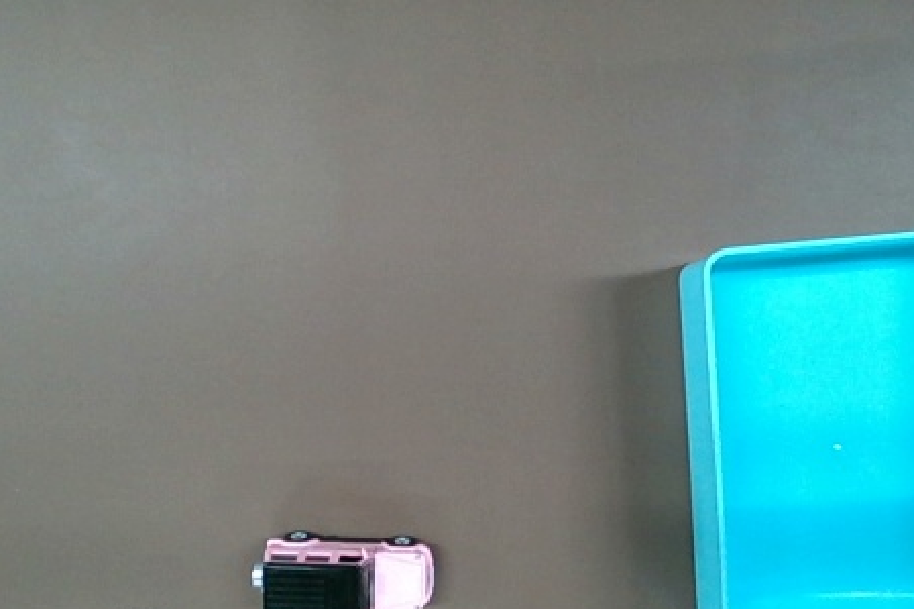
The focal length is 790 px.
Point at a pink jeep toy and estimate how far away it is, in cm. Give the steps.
Location: (316, 577)
Opposite edges: (253, 573), (432, 578)
Span in pixels = sqrt((432 - 253)^2 + (578 - 573)^2) = 179 px
True span ≈ 12.9 cm
Distance from the camera = focal length * true span / span in pixels = 790 * 12.9 / 179 = 56.9 cm
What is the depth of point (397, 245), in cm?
58.3
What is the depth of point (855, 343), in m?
0.586
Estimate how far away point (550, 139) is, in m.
0.573
